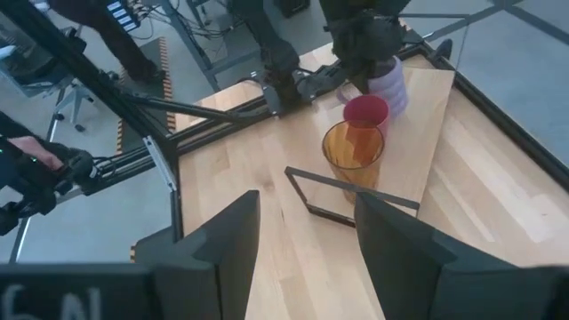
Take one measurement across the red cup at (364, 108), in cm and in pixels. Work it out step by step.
Real span ≈ 7.5 cm
Edge pixels: (348, 101), (387, 120)
Span in the image = √((387 - 348)² + (120 - 101)²) = 43 px
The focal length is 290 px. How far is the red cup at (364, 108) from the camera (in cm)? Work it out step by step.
Distance = focal length × real span / span in the image = 290 × 7.5 / 43 = 50.6 cm
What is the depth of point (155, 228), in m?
1.79
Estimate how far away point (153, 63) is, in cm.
256.5
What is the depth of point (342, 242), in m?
0.56
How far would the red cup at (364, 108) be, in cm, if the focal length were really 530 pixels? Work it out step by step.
Distance = focal length × real span / span in the image = 530 × 7.5 / 43 = 92.4 cm
